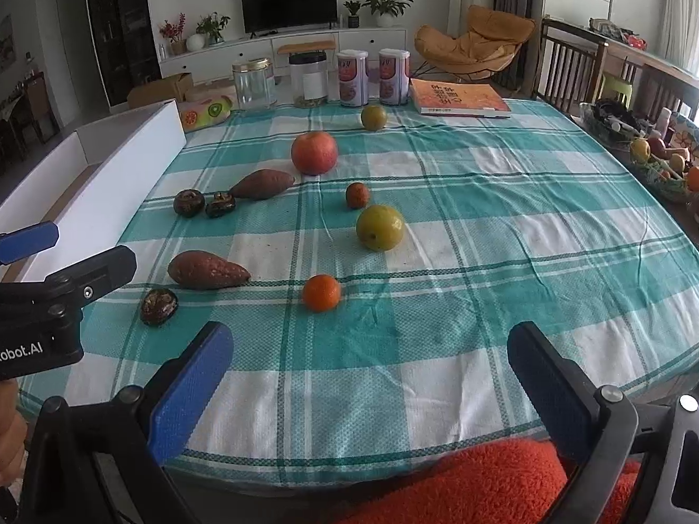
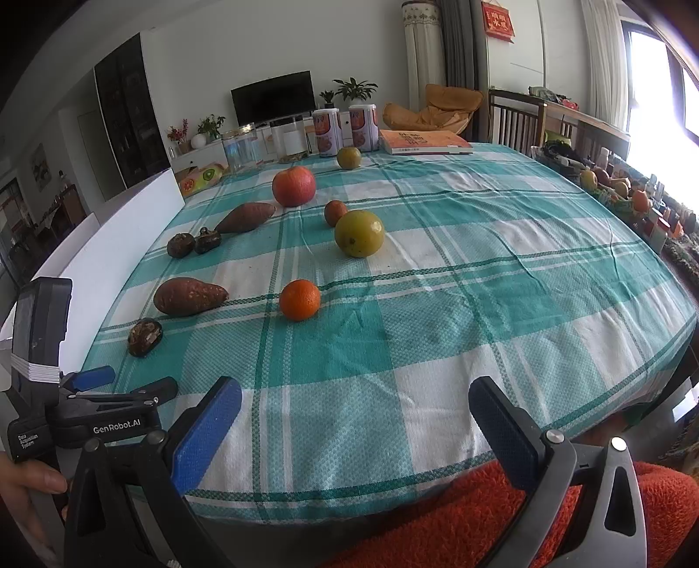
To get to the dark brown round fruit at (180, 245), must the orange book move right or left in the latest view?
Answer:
Left
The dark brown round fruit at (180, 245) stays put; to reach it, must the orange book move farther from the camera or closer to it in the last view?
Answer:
Closer
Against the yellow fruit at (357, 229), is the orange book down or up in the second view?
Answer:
Up
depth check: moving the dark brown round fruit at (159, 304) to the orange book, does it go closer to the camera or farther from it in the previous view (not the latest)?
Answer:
Farther
